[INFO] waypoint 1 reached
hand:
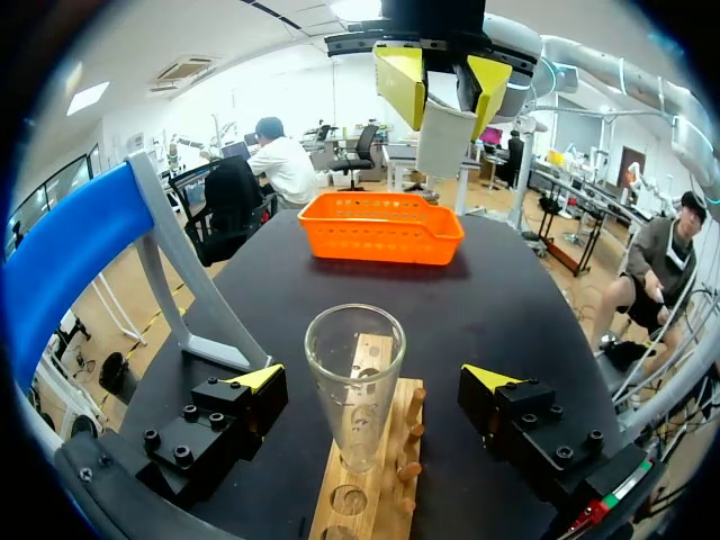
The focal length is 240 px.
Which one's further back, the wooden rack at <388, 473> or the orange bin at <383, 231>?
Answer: orange bin
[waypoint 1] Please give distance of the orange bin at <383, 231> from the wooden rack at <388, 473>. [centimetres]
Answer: 34.0
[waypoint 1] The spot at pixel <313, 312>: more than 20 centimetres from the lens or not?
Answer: yes
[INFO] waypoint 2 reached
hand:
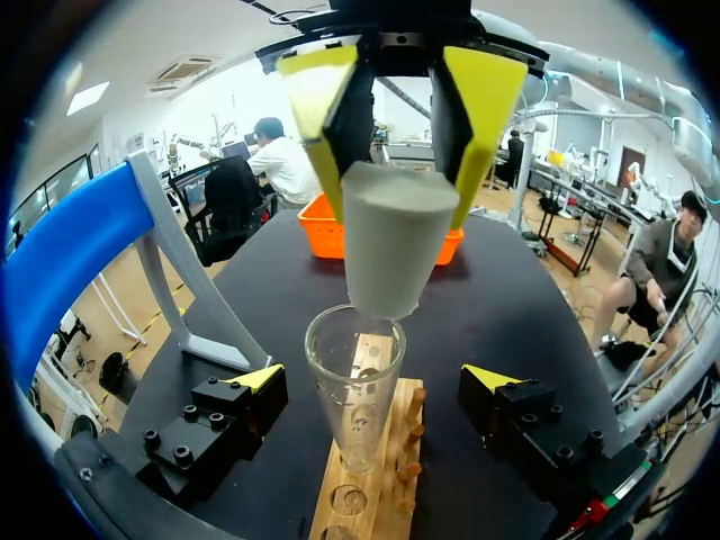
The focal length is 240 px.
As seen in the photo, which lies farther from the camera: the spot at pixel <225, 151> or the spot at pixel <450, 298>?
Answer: spot at pixel <225, 151>
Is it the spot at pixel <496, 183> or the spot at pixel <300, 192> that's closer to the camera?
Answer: spot at pixel <300, 192>
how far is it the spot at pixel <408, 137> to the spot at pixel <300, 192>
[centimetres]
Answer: 257.0
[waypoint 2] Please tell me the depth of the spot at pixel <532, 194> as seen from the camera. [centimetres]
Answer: 383.0
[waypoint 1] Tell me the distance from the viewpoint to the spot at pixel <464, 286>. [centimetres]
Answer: 38.3
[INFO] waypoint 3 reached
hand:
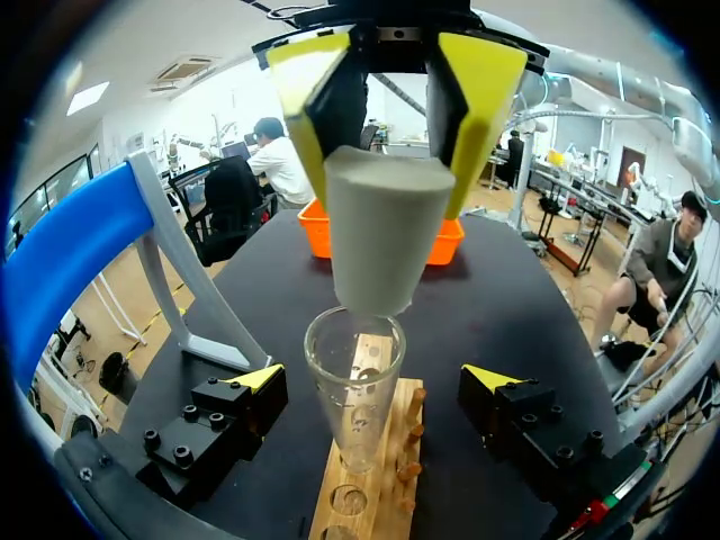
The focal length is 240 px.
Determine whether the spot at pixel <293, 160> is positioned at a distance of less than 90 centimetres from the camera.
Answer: no
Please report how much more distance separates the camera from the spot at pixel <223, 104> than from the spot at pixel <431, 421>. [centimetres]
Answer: 367.5
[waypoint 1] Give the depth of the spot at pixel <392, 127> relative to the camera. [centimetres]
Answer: 415.8
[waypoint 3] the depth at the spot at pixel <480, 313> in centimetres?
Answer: 33.3
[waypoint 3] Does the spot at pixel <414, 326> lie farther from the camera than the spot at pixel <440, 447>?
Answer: yes
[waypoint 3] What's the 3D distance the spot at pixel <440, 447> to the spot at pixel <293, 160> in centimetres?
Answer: 179.0
